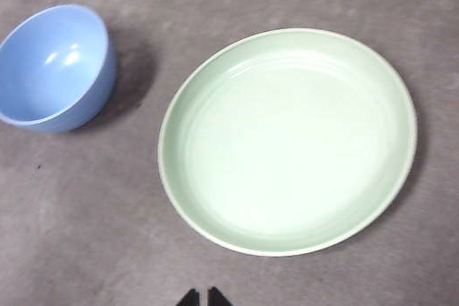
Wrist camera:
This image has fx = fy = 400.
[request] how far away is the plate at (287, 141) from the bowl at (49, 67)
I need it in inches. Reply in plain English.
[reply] A string stretched from the bowl at (49, 67) to the plate at (287, 141) would measure 10.8in.
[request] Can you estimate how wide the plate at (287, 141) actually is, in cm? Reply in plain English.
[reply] The physical width of the plate at (287, 141) comes out to 20.1cm.
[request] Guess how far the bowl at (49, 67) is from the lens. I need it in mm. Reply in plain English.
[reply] In camera coordinates, the bowl at (49, 67) has a depth of 438mm.
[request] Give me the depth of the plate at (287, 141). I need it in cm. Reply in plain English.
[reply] The plate at (287, 141) lies at roughly 34.1cm from the camera.
